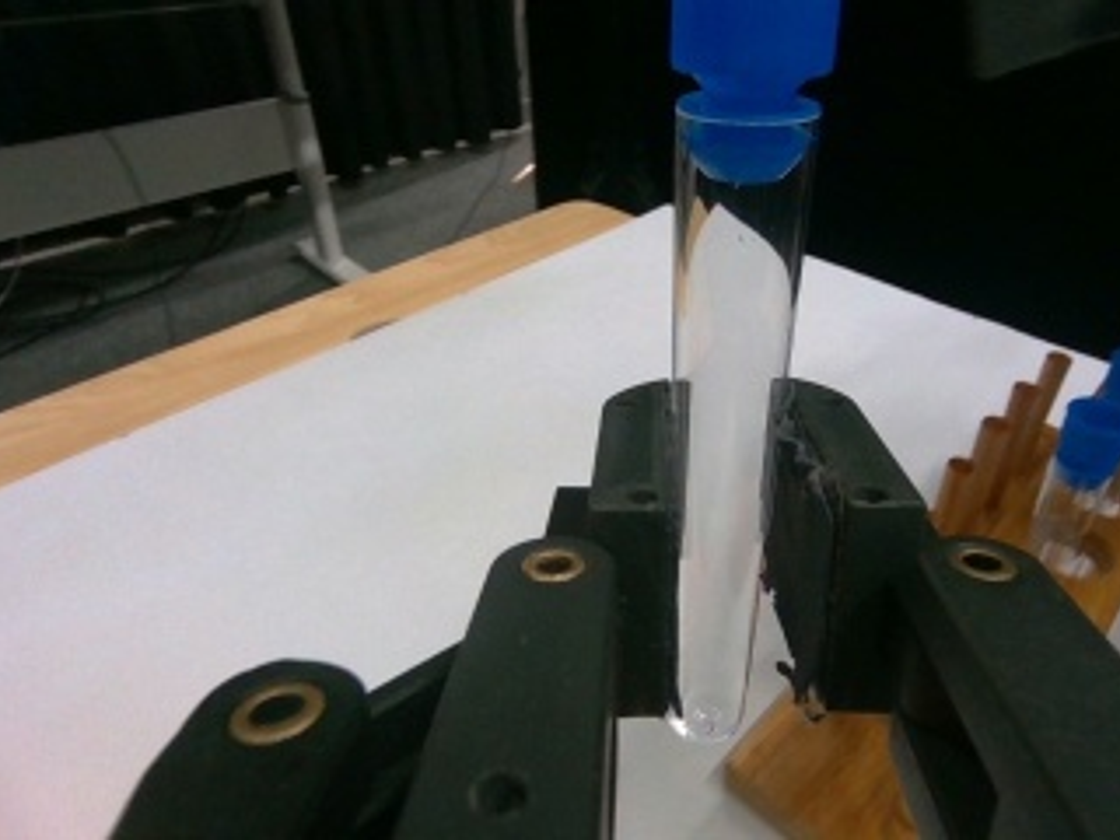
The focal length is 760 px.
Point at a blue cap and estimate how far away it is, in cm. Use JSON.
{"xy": [1100, 425], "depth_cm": 18.1}
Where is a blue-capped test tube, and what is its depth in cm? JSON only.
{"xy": [750, 113], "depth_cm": 6.4}
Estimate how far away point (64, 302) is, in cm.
165.8
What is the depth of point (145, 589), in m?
0.287
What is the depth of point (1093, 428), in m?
0.180
